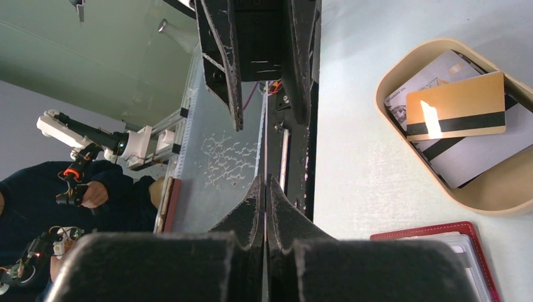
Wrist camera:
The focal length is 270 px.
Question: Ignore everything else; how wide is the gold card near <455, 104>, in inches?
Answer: approximately 2.1 inches

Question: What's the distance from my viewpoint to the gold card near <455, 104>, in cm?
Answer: approximately 26.2 centimetres

